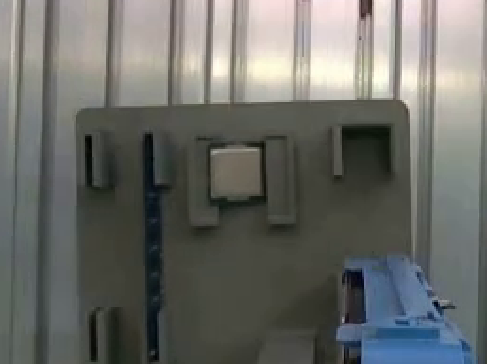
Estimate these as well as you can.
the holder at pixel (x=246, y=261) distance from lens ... 47.2 centimetres
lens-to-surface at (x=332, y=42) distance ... 47.3 centimetres
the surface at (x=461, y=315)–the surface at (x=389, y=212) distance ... 8.2 centimetres
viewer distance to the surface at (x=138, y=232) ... 48.0 centimetres
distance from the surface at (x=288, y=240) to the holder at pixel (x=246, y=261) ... 2.9 centimetres
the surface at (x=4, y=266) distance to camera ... 50.2 centimetres
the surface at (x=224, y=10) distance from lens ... 48.2 centimetres
